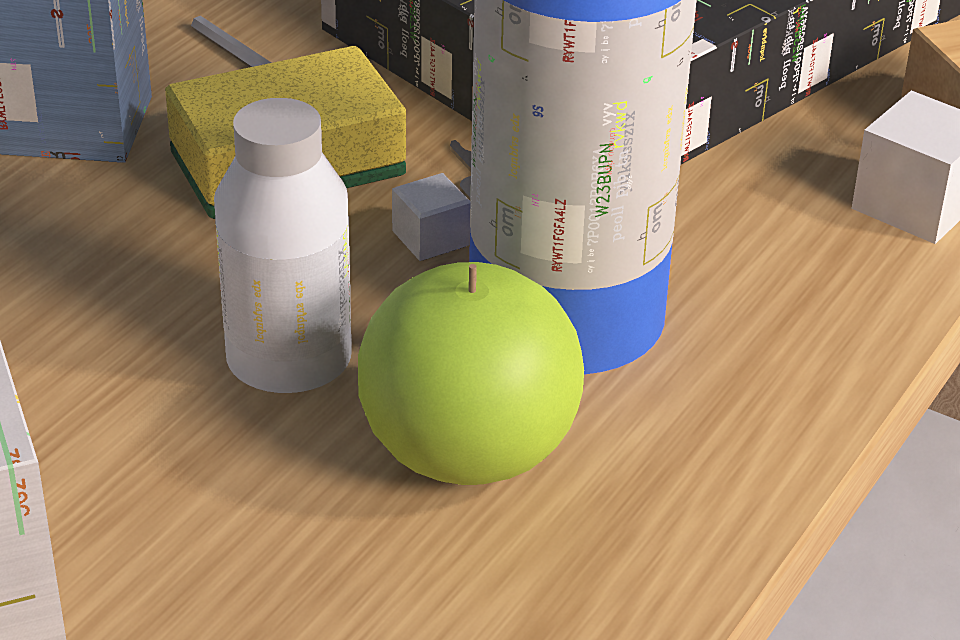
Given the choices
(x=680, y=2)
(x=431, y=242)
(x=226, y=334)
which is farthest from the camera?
(x=431, y=242)

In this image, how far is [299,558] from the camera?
67.1 cm

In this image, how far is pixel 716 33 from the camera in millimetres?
842

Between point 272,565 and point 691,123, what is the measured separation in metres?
0.290

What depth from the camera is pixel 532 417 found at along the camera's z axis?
2.175 ft

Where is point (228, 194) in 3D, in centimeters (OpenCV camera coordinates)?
(-8.7, -4.4, 69.9)

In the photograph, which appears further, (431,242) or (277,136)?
(431,242)

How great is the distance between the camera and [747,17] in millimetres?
853

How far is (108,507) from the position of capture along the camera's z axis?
68.9cm

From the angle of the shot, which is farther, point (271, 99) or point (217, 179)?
point (217, 179)

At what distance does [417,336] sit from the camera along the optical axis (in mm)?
661

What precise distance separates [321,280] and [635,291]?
11.5 cm

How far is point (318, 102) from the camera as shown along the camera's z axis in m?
0.830

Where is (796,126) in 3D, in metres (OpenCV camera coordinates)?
(0.139, -0.085, 0.885)

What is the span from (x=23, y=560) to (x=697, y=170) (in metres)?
0.367

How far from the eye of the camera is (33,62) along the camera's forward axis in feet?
2.704

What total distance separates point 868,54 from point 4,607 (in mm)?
493

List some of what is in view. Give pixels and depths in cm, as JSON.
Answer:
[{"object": "block", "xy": [431, 216], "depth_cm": 78.9}, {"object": "cube", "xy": [912, 168], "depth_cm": 80.7}]
